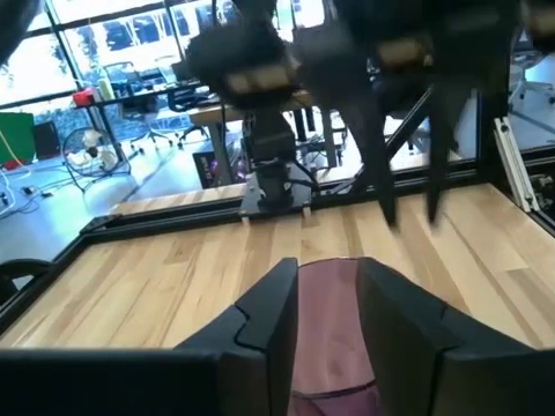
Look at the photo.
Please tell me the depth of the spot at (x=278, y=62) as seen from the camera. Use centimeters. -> 17.2 centimeters, roughly.
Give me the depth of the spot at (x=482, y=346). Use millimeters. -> 57 millimeters from the camera.
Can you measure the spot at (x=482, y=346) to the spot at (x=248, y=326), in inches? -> Around 1.5 inches.
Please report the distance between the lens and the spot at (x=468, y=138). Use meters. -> Looks like 0.625 meters.
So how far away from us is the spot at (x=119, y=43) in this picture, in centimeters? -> I'd estimate 436.0 centimeters.
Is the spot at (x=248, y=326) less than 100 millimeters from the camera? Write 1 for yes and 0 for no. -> 1
